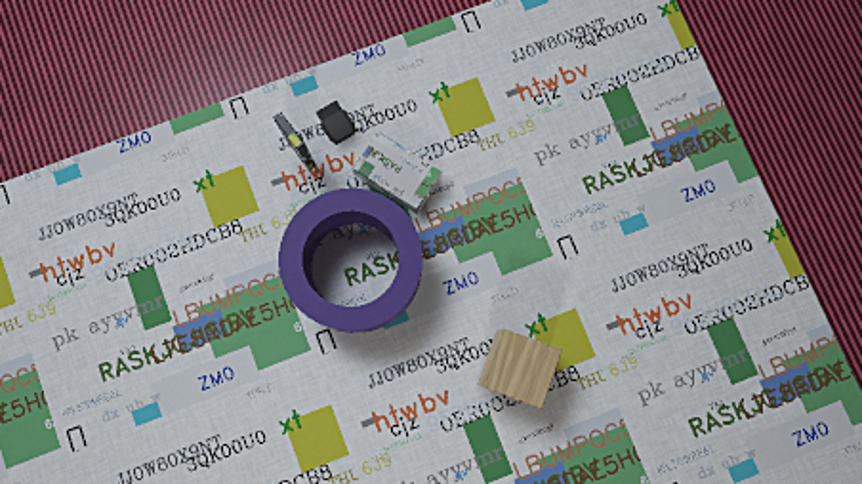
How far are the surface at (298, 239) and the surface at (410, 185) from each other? About 11 cm.
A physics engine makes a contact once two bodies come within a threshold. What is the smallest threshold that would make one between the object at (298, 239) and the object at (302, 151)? About 4 cm.
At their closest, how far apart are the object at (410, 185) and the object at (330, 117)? About 2 cm.
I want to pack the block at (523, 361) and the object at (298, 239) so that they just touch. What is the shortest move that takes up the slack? About 7 cm.
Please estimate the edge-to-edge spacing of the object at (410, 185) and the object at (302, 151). About 3 cm.
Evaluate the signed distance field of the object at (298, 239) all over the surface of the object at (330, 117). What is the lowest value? About 5 cm.
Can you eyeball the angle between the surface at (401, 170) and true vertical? About 90°.
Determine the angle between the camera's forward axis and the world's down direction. About 11°.
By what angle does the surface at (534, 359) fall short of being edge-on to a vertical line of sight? About 90°.
